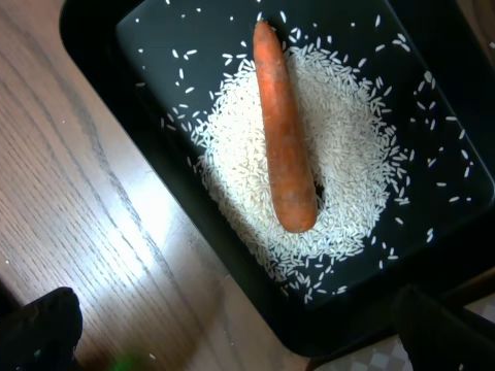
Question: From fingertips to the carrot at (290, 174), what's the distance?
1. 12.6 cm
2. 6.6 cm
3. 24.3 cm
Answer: 1

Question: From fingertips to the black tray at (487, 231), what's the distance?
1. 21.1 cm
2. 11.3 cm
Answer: 1

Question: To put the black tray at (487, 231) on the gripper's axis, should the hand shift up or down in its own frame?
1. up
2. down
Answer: 2

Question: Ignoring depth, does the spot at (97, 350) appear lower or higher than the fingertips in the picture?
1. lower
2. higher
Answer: 1

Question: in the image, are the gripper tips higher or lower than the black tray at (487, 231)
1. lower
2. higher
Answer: 1

